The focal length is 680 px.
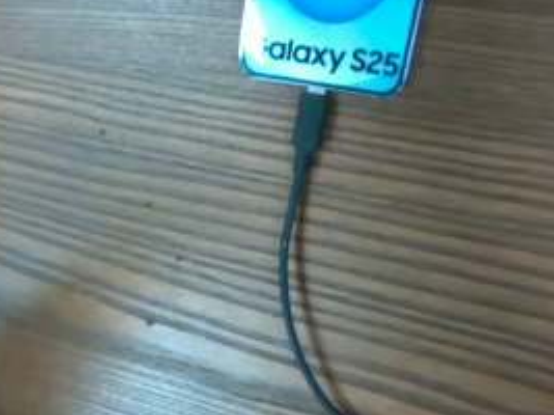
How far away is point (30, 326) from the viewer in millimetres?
368

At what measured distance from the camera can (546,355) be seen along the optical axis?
0.279 metres

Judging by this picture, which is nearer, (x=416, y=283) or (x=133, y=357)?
(x=416, y=283)

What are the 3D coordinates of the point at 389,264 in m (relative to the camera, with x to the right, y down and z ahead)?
(0.047, 0.025, 0.295)

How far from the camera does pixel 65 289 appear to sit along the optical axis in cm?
35.6

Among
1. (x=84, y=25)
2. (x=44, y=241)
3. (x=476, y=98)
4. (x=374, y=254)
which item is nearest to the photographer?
(x=476, y=98)

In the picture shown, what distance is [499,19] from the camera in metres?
0.268

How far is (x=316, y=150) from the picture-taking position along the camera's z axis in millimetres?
297

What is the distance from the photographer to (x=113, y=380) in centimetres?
35.5

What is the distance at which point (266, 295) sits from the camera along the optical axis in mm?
316

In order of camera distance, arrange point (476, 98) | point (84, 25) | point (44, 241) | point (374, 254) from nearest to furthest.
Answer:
point (476, 98) < point (374, 254) < point (84, 25) < point (44, 241)

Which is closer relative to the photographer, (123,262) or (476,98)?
(476,98)

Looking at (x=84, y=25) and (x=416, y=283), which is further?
(x=84, y=25)

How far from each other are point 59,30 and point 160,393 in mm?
193

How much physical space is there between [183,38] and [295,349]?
0.152 m

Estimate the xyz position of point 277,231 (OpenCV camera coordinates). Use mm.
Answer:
(-1, 11, 310)

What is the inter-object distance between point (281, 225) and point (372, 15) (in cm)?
9.6

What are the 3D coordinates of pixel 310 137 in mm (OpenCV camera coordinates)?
(13, -29, 295)

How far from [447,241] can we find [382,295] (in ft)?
0.118

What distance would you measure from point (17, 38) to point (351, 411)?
0.250 m

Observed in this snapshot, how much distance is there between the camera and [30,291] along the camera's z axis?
0.364 m

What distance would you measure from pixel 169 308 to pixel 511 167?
0.170m

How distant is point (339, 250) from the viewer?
301 mm
